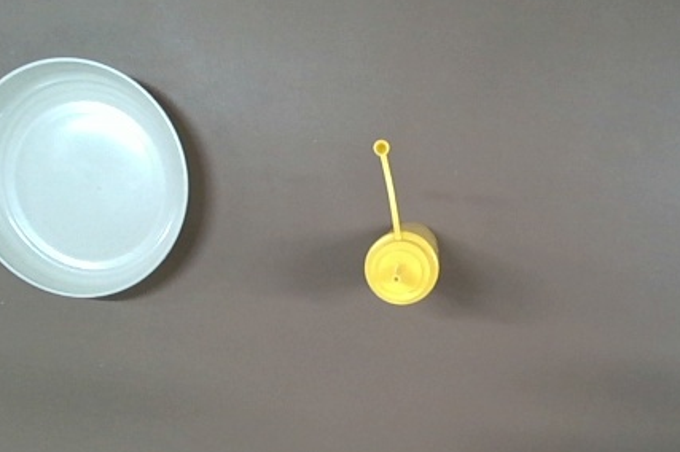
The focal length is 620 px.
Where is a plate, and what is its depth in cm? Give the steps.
Position in the image: (74, 182)
Opposite edges: (74, 59), (74, 296)
Apparent size = 296 - 59 = 237 px
Actual size ≈ 20.0 cm
Distance from the camera = focal length * actual size / apparent size = 620 * 20.0 / 237 = 52.3 cm
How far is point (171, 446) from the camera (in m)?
0.577
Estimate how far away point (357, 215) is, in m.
0.529
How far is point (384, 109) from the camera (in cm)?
51.3
